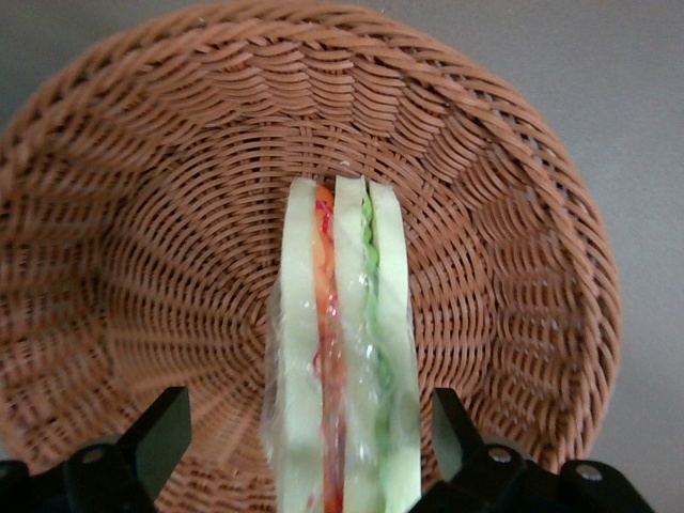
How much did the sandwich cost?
Can't tell from the photo.
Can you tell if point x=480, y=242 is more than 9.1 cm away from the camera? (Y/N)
Y.
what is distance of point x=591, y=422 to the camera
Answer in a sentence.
I'd estimate 18.3 cm.
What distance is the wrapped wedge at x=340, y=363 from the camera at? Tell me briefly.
Somewhere near 14.3 cm.
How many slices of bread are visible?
There are three slices of bread visible.
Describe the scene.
A sandwich in clear plastic wrap lies in a round, brown woven basket on a grey surface. It has white bread with red, orange and green fillings. Two dark gripper fingers reach in from the bottom of the view.
